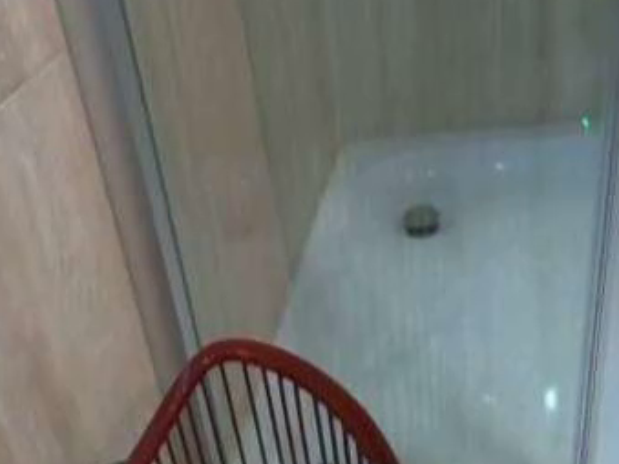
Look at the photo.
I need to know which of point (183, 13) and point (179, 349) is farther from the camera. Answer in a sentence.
Point (179, 349) sits farther back.

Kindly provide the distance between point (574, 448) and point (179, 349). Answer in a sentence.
My estimate is 33.5 centimeters.

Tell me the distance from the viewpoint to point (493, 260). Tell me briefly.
Estimated at 47.8 centimeters.

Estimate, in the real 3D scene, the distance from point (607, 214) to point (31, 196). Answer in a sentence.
I get 39.2 centimeters.

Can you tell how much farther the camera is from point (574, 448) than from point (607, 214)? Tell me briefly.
By about 7.2 centimeters.

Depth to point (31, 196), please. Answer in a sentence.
Point (31, 196) sits about 39.3 centimeters away.

